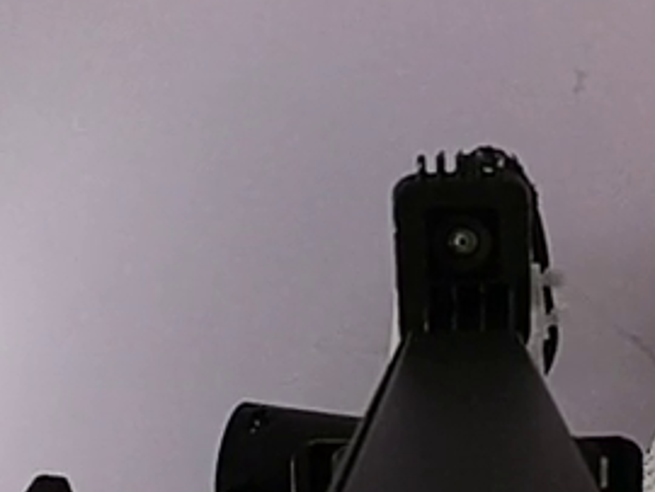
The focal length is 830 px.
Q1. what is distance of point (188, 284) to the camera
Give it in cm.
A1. Somewhere near 66.9cm.

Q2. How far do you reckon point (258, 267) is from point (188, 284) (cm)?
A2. It's about 6.0cm.

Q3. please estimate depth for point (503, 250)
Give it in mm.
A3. It's roughly 207mm from the lens.

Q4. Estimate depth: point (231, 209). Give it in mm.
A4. About 658mm from the camera.

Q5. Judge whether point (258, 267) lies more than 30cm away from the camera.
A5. Yes.

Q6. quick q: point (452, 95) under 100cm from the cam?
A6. Yes.

